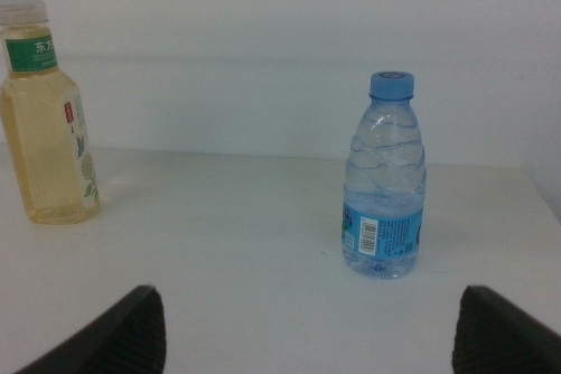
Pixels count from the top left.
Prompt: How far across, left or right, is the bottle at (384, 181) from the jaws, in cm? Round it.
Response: 7 cm right

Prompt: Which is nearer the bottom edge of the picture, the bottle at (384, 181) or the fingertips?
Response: the fingertips

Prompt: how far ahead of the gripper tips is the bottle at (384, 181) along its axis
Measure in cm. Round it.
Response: about 26 cm

